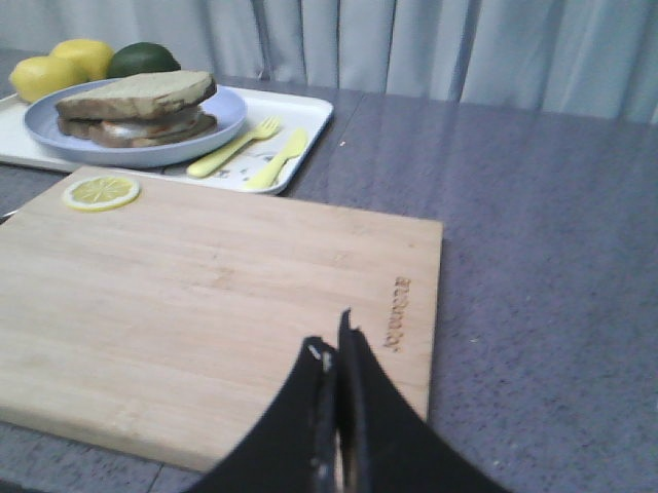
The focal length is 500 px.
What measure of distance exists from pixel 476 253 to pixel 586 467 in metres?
0.187

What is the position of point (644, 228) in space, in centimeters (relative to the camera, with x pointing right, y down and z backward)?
(28.6, -0.5, -45.9)

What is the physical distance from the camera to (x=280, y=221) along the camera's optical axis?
16.01 inches

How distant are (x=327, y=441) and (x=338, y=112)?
0.635 metres

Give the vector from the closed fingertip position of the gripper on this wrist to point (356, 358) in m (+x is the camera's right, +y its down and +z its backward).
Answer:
(0.003, -0.008, 0.018)

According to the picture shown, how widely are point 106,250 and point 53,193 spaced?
0.104 meters

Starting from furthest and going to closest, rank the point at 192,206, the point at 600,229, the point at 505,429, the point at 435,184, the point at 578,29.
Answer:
the point at 578,29
the point at 435,184
the point at 600,229
the point at 192,206
the point at 505,429

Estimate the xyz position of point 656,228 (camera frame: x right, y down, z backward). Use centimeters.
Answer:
(29.8, -0.6, -46.0)

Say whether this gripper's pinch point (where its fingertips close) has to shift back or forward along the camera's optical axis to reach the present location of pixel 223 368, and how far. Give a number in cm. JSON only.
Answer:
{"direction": "forward", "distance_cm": 16.0}

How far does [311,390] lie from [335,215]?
333 millimetres

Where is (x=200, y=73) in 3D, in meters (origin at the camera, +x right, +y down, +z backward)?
(-0.131, -0.169, -0.533)

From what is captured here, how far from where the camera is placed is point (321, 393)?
0.087m

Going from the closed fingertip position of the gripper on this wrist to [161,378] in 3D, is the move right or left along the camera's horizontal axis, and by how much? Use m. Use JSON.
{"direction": "left", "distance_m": 0.090}

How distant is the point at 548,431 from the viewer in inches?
10.70

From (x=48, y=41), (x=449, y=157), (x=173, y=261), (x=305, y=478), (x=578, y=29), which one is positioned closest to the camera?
(x=305, y=478)

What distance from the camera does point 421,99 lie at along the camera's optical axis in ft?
2.429

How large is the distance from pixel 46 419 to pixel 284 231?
0.200 metres

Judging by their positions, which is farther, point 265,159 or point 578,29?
point 578,29

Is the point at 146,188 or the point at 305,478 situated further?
the point at 146,188

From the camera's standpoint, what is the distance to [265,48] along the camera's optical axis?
0.760m

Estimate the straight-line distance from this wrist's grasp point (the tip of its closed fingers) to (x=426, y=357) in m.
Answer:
0.185

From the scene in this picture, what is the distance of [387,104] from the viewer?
0.711 meters

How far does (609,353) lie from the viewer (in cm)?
32.3

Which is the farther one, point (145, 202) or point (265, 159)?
point (265, 159)

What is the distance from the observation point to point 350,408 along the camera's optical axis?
0.084 metres

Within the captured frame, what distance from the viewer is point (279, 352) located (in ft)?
0.944

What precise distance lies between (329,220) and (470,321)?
13.7 cm
